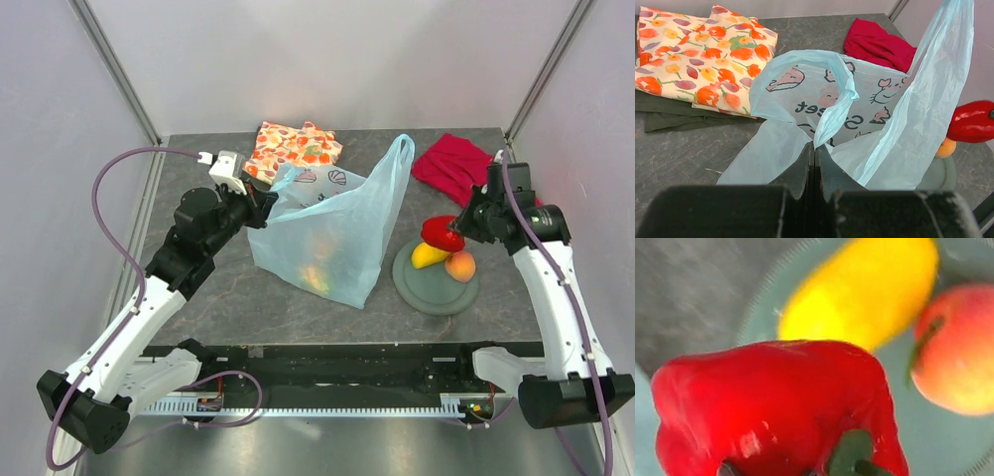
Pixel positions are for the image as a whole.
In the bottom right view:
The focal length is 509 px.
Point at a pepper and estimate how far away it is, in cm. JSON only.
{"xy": [765, 422], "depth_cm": 13.7}
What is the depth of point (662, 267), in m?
0.390
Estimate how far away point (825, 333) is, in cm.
29.8
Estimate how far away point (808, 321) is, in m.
0.301
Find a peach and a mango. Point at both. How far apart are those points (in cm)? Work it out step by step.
Peach: at (977, 349), depth: about 26.1 cm
Mango: at (861, 286), depth: about 28.0 cm
Gap across the image: about 6.9 cm
Depth gap = 28.0 - 26.1 = 1.9 cm
Straight-line distance = sqrt(gap across the image^2 + depth gap^2) = sqrt(6.9^2 + 1.9^2) = 7.2 cm
